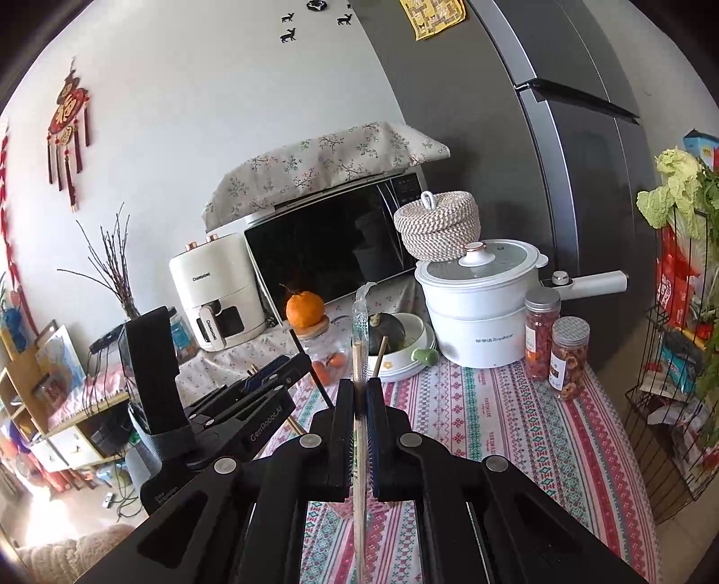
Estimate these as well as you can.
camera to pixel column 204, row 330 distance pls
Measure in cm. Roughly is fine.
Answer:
Somewhere near 67cm.
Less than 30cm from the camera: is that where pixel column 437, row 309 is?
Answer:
No.
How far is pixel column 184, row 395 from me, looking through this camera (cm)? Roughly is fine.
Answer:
It's 68cm away.
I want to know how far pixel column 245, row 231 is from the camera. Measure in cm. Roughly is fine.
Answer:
It's about 57cm away.
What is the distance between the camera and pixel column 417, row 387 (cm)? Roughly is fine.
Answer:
That's 49cm.
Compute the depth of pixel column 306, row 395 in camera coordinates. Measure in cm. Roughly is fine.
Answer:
The camera is 57cm from pixel column 306, row 395.
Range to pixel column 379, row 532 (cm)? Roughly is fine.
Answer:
It's roughly 26cm from the lens.
